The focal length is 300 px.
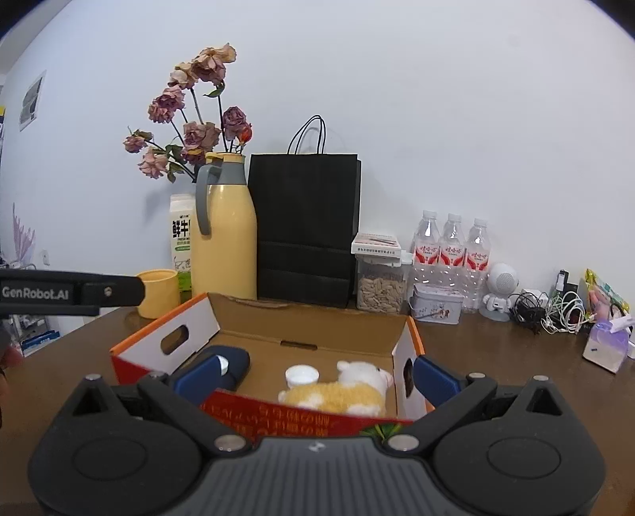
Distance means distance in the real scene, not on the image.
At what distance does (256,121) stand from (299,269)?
0.42 m

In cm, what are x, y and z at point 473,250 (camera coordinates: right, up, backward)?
(35.6, 8.3, -60.7)

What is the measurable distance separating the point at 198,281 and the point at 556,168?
0.90 meters

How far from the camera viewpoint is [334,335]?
444 millimetres

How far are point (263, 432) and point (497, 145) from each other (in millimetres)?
750

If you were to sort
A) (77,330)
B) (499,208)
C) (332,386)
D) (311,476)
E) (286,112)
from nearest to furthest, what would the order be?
(311,476), (332,386), (77,330), (499,208), (286,112)

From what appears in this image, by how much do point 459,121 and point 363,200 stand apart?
32.0 centimetres

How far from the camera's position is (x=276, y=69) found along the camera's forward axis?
627 millimetres

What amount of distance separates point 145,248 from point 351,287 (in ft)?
2.34

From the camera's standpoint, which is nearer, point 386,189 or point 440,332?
point 440,332

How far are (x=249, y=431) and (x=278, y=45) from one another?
0.88 m

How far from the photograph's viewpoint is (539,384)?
0.235 feet

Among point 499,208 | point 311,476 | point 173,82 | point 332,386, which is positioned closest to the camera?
point 311,476

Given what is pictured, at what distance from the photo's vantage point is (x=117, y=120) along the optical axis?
775 millimetres

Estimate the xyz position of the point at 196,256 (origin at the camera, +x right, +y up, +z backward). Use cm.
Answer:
(-23.5, 5.8, -53.5)

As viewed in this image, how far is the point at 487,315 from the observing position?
62.4 cm

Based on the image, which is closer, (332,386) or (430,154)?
(332,386)

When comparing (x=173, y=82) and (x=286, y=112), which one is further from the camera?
(x=286, y=112)

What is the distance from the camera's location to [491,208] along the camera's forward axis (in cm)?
60.9

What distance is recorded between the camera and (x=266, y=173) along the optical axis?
0.62m

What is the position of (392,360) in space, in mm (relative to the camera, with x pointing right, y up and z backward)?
(112, -111, -428)

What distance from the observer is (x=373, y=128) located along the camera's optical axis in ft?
2.05

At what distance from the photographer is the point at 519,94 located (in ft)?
1.64
